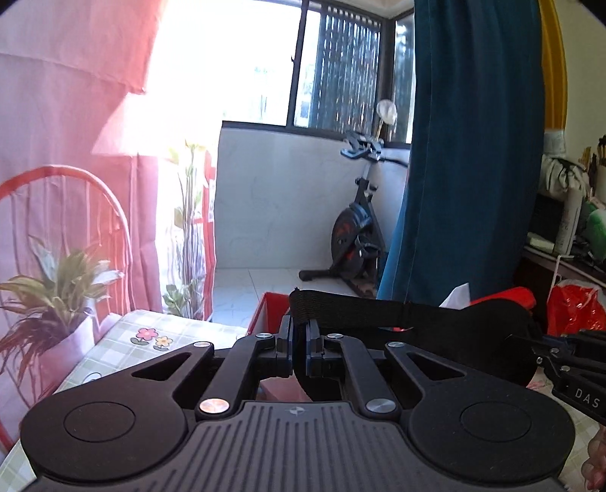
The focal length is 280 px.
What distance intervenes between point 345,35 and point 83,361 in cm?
257.0

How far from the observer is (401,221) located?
0.491 m

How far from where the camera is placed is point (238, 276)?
1.894 m

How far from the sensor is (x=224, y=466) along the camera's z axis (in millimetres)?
41

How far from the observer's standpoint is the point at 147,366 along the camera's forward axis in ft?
0.242

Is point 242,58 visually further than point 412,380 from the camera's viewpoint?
Yes

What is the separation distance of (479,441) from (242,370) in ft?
0.214

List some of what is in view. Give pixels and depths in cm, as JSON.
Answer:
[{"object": "checked tabletop", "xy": [159, 329], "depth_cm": 46.3}, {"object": "red storage box", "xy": [271, 312], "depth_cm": 39.2}, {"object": "elastic strap", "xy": [341, 309], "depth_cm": 15.9}]

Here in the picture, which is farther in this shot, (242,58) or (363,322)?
(242,58)

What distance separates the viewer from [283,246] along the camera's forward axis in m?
2.063

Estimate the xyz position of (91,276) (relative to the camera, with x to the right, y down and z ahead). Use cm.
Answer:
(-34.2, 3.4, 37.8)

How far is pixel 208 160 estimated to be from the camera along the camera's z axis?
0.837 m

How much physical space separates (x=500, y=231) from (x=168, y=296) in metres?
0.783

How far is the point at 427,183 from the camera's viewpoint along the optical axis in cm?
44.1

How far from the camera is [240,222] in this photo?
6.329 feet

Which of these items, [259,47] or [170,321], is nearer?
[170,321]

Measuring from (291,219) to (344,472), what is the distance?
6.545 feet

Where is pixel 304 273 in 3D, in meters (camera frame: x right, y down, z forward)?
(0.041, 0.113, 1.929)
